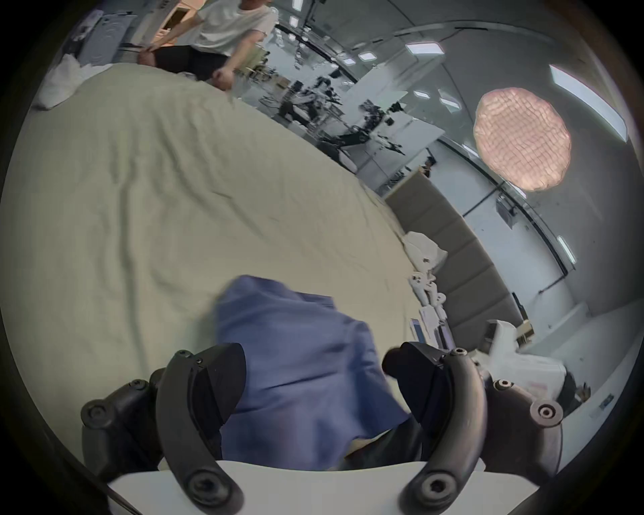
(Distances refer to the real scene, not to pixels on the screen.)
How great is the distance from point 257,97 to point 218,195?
466.1cm

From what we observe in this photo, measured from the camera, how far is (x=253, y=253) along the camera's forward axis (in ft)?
0.822

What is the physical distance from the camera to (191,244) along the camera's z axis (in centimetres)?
18.9

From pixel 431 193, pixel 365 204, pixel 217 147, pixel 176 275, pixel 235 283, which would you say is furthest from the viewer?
pixel 431 193

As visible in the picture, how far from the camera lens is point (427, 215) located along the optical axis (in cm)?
100.3

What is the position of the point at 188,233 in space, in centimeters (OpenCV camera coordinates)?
(-16.1, -3.0, 19.1)

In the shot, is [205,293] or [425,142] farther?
[425,142]

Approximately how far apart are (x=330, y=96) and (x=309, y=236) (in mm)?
4250

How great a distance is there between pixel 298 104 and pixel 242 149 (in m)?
3.886

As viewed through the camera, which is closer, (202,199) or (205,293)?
(205,293)

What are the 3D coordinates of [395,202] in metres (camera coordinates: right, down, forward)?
(0.502, -0.382, 1.203)

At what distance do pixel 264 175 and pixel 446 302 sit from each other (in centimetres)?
93.9

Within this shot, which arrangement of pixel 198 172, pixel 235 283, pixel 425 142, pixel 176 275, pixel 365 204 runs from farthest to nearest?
pixel 425 142
pixel 365 204
pixel 198 172
pixel 235 283
pixel 176 275

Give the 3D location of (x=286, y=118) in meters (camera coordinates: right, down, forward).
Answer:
(-0.695, -2.709, 3.014)

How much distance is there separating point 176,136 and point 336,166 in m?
0.830

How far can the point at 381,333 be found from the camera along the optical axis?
354 millimetres

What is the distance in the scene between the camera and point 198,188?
0.773 feet

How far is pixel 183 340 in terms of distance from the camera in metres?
0.131

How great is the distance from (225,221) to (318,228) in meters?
0.213

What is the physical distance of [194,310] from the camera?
154mm

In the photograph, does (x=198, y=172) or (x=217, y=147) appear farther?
(x=217, y=147)

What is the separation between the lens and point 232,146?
1.197 feet

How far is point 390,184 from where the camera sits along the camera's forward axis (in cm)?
281.9
